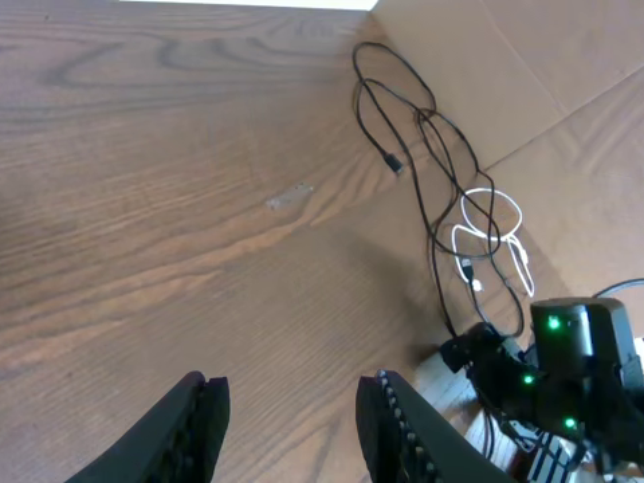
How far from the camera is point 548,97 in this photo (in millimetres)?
770

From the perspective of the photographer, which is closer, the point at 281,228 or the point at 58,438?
the point at 58,438

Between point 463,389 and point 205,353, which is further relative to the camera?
point 463,389

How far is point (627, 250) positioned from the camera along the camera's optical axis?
78.0cm

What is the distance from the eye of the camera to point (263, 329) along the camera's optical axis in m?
0.425

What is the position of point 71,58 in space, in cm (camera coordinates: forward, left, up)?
(43.0, 25.8, 18.9)

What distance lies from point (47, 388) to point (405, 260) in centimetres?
44.5

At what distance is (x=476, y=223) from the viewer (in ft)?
2.522

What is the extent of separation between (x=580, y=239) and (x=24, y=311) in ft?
2.822

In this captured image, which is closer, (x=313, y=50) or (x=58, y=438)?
(x=58, y=438)

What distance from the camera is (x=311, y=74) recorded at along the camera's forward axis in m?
0.677

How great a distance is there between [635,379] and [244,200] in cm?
38.8

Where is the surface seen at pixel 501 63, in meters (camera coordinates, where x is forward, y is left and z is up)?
(0.795, -0.318, 0.317)

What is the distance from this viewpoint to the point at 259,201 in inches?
19.48

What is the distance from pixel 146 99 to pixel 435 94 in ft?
1.999

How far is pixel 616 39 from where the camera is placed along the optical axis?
68.8cm

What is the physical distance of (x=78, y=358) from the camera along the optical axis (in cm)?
31.7
